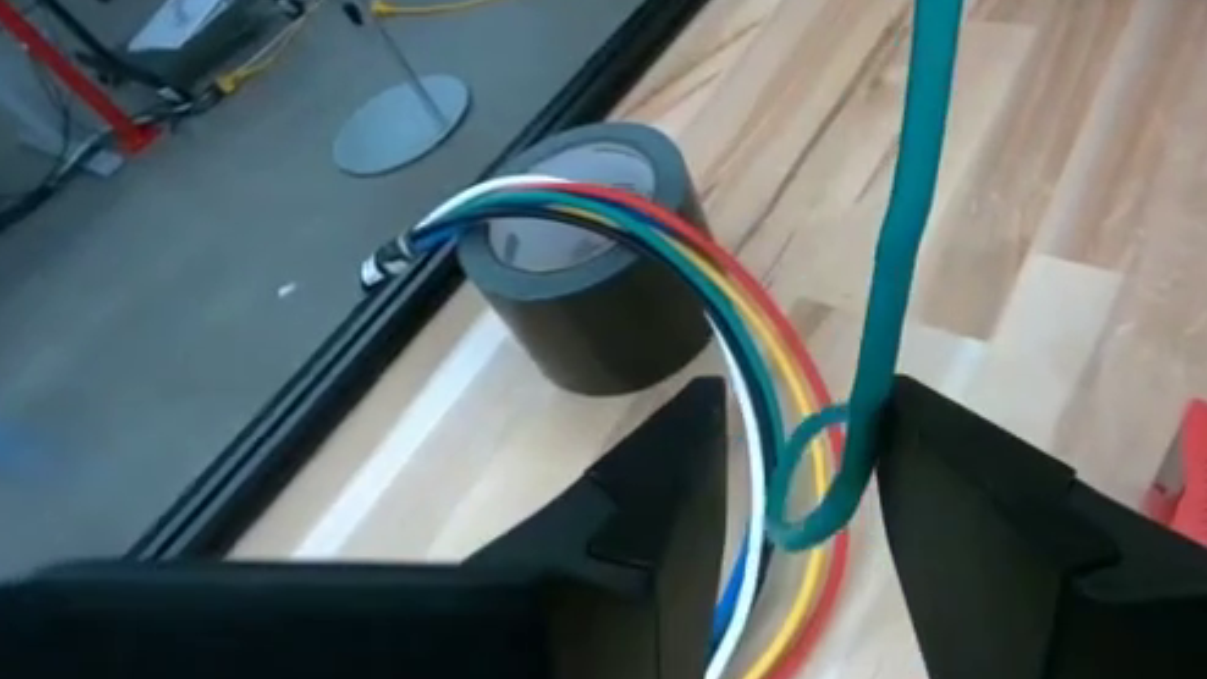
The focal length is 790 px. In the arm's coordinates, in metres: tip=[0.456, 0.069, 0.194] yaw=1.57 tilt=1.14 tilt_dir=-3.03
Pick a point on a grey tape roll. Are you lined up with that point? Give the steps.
Grey tape roll: pixel (597, 308)
Where the gripper would land, going straight down: below the image
Error right in the image ≈ -0.090 m
Error up in the image ≈ 0.152 m
Image right, in the arm's axes = (cos(yaw), sin(yaw)) = (cos(1.57), sin(1.57)) = (0.001, 1.000)
Image up, in the arm's axes = (-sin(yaw), cos(yaw)) = (-1.000, 0.001)
Move = error right · image right + error up · image up = -0.090 · (0.001, 1.000) + 0.152 · (-1.000, 0.001) = (-0.152, -0.090) m
Goal = tip + move = (0.456, 0.069) + (-0.152, -0.090) = (0.304, -0.021) m
Distance to move = √((-0.152)² + (-0.090)²) = 0.177 m
Lined up (within 0.02 m)? 0.177 ≥ 0.02, so no
